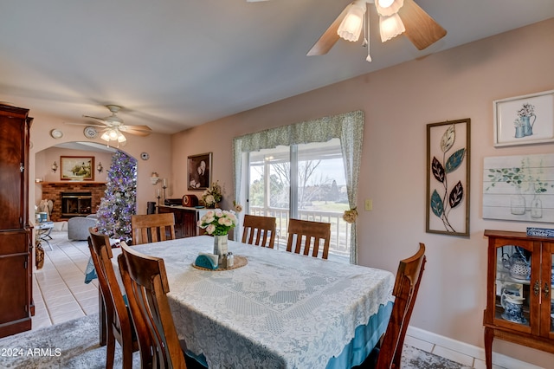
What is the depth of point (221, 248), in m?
1.898
